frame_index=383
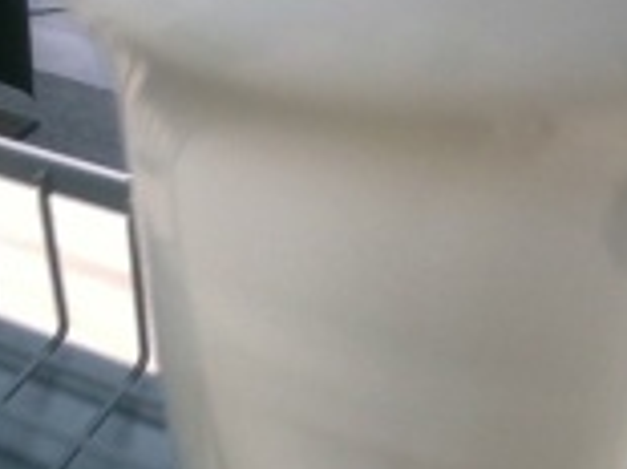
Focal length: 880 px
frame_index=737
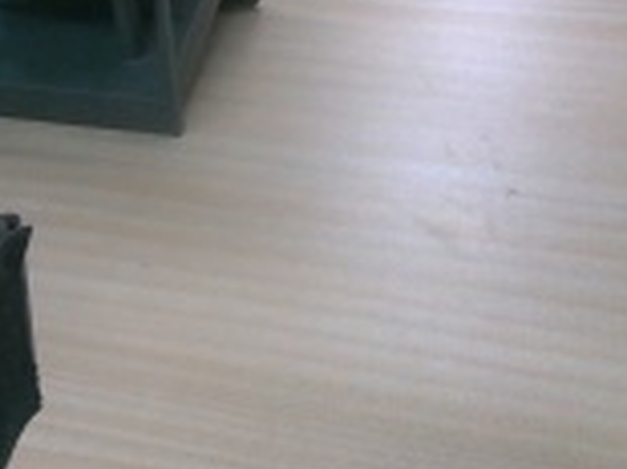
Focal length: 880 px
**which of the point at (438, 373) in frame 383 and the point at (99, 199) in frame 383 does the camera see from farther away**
That's the point at (99, 199) in frame 383.

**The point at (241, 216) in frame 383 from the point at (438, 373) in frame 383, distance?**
Around 3.1 centimetres.

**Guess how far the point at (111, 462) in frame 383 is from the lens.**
Looks like 23.7 centimetres.

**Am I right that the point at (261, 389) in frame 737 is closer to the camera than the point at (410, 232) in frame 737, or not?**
Yes

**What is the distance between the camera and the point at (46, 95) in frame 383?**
Depth: 176.2 centimetres.

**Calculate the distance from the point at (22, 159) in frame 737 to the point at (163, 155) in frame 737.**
4.4 centimetres

